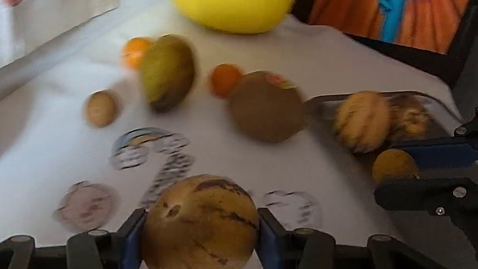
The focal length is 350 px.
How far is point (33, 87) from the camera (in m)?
0.289
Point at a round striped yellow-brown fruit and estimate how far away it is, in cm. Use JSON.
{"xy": [200, 232], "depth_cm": 12.3}
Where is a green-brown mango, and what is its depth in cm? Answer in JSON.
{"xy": [169, 72], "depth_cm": 27.6}
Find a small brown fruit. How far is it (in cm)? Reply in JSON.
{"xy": [102, 108], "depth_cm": 25.6}
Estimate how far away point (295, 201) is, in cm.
23.5
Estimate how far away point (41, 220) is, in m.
0.187
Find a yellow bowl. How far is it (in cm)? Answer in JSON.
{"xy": [234, 1], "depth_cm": 40.1}
